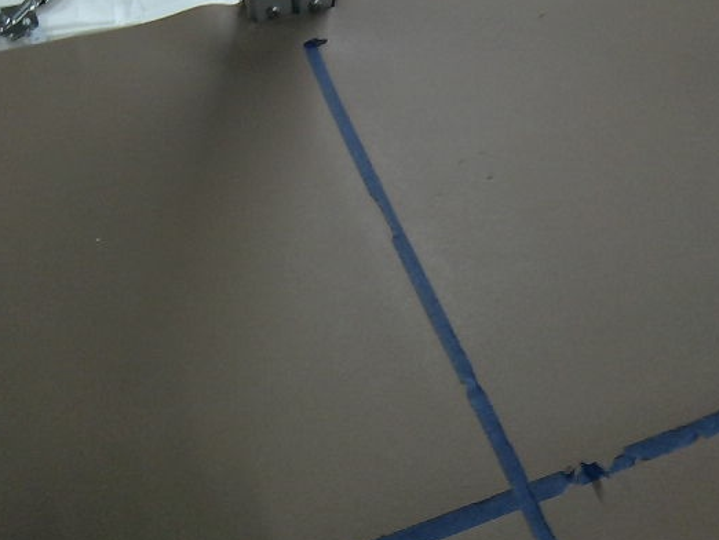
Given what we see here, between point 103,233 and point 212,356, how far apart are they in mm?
105

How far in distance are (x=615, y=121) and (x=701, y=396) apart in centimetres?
19.5

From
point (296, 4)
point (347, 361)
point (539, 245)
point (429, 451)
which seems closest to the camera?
point (429, 451)

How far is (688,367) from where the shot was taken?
34.7 cm

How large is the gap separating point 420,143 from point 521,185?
7.0 centimetres

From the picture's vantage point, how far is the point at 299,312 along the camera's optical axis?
35.6 cm

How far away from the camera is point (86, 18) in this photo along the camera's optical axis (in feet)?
2.012

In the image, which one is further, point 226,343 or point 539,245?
point 539,245

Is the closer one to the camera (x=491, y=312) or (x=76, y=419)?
(x=76, y=419)

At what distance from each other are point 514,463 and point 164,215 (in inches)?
9.56

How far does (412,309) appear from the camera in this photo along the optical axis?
0.360 metres

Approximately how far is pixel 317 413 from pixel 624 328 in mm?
178

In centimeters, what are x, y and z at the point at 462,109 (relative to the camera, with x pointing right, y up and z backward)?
(7.0, 11.0, -43.8)

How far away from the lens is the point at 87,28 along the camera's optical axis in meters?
0.606

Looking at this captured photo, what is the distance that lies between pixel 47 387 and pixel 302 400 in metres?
0.131

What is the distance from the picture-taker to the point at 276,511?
30.2 centimetres

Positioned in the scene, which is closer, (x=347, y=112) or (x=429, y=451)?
(x=429, y=451)

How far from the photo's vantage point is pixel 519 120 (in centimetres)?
43.5

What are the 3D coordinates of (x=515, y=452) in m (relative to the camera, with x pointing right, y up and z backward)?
(0.078, -0.092, -0.320)

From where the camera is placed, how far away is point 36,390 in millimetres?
328

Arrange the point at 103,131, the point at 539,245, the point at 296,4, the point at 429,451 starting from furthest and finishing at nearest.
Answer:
1. the point at 296,4
2. the point at 103,131
3. the point at 539,245
4. the point at 429,451

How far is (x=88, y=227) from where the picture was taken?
0.379 meters

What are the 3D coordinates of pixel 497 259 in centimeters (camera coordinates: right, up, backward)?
(8.2, 0.6, -37.8)
